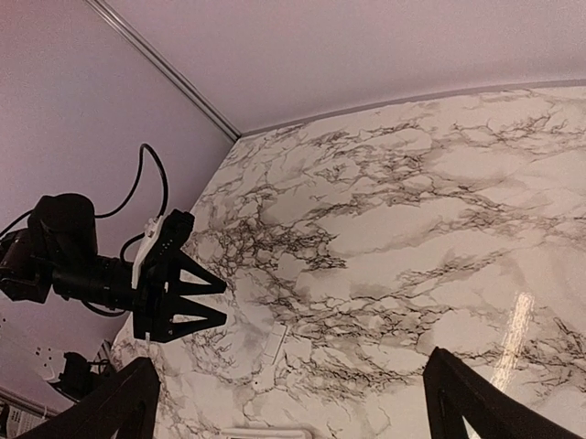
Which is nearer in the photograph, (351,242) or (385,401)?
(385,401)

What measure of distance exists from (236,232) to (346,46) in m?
0.409

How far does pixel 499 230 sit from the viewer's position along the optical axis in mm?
282

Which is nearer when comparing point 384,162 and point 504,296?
point 504,296

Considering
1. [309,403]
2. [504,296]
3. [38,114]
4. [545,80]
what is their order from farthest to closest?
[38,114] > [545,80] > [309,403] > [504,296]

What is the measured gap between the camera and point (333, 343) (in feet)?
1.112

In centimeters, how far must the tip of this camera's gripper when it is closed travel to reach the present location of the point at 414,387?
22.6

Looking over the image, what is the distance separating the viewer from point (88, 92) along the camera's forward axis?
2.212ft

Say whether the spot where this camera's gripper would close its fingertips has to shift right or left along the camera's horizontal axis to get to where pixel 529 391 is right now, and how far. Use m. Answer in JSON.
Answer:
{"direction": "right", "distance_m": 0.201}

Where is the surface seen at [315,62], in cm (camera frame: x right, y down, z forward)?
(5.9, -30.9, 57.8)

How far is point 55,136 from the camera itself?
62.6 cm

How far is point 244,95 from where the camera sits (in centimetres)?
78.7

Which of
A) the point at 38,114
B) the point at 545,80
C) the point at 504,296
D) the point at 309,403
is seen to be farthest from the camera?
the point at 38,114

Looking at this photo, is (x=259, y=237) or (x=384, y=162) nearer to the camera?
(x=384, y=162)

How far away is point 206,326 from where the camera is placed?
1.078 ft

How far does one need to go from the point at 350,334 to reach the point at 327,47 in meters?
0.491

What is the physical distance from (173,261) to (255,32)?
0.492 metres

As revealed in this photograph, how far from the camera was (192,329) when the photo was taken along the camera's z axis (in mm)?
326

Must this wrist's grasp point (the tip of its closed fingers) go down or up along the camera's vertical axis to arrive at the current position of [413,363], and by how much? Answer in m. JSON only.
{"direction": "down", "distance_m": 0.091}

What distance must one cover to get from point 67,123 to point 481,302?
89.7 cm

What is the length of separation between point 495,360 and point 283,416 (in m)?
0.237

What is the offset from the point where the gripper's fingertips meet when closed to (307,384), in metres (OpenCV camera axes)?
(0.022, 0.139, 0.231)

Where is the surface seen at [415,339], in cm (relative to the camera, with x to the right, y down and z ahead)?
(12.9, 12.2, 28.1)

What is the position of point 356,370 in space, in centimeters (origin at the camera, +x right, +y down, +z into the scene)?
(7.4, 16.2, 30.0)

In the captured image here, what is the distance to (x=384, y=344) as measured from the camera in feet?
0.982

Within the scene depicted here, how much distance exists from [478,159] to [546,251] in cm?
15.5

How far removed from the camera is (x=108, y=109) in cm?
71.7
